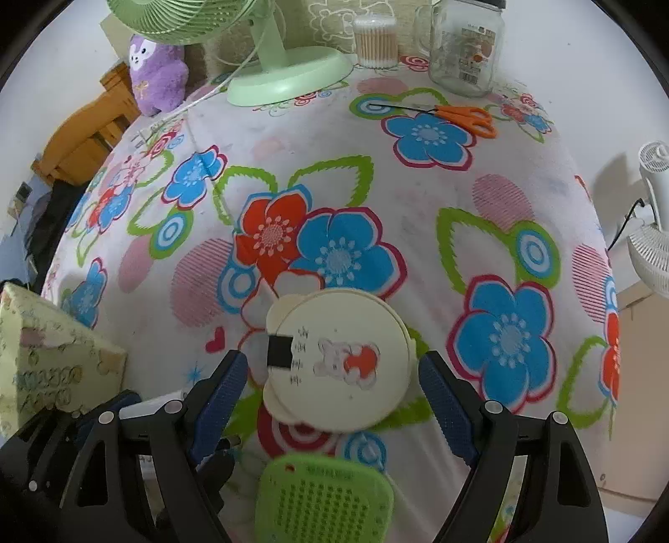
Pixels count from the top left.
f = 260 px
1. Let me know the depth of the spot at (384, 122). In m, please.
0.192 metres
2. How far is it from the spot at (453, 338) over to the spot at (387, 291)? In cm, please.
4.5 centimetres
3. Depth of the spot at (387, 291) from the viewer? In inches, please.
5.5 inches
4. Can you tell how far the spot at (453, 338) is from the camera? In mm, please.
125 millimetres
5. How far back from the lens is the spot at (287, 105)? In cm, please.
22.4 centimetres
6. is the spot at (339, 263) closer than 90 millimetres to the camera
no
